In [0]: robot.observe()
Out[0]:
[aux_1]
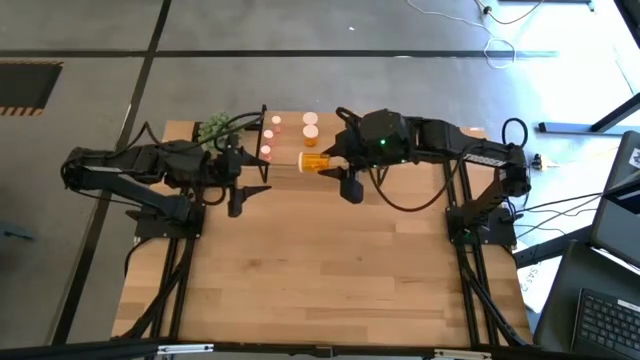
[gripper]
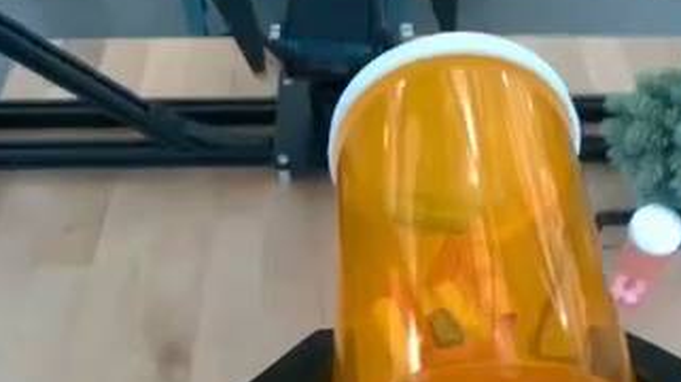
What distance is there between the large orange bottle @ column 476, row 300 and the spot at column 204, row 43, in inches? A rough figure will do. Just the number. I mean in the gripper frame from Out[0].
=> 29
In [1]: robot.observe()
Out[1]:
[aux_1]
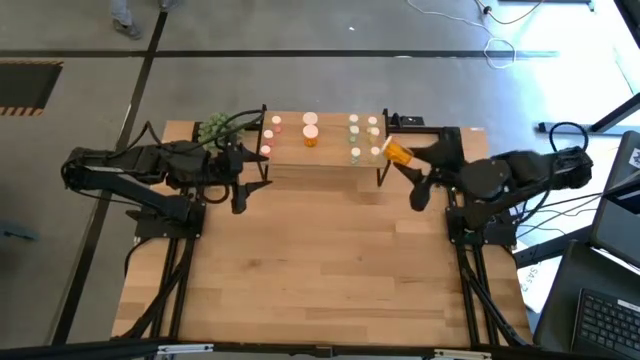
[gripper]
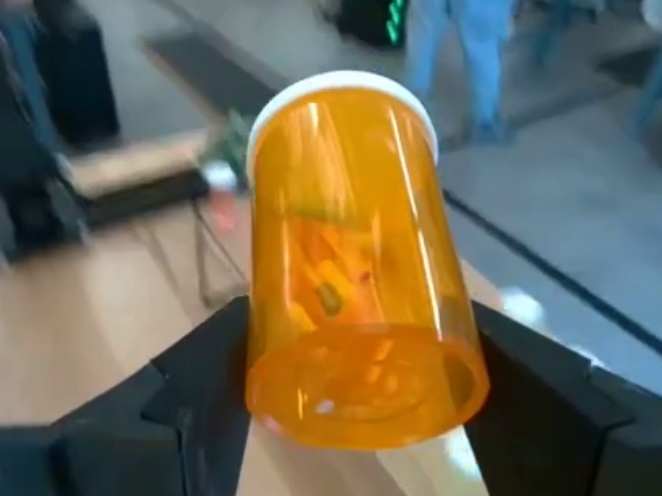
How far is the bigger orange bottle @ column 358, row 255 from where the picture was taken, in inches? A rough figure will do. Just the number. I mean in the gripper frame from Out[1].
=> 4
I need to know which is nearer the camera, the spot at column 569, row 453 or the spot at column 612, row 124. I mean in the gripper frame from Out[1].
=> spot at column 569, row 453
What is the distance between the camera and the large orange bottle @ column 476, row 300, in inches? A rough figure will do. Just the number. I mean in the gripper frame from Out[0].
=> 3
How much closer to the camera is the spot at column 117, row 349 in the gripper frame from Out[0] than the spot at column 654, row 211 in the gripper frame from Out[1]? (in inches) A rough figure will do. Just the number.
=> 73
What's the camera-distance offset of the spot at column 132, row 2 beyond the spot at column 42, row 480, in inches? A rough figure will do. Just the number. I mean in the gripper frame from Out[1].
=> 163
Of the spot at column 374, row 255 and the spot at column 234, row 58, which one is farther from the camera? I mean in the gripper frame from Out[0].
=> spot at column 234, row 58
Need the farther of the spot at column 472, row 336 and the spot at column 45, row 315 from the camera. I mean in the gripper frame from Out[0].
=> spot at column 45, row 315
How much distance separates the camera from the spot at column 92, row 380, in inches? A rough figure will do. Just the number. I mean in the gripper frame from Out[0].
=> 20
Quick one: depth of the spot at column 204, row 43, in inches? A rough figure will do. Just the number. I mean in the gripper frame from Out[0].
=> 30
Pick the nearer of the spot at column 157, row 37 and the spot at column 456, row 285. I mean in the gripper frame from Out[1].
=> spot at column 456, row 285
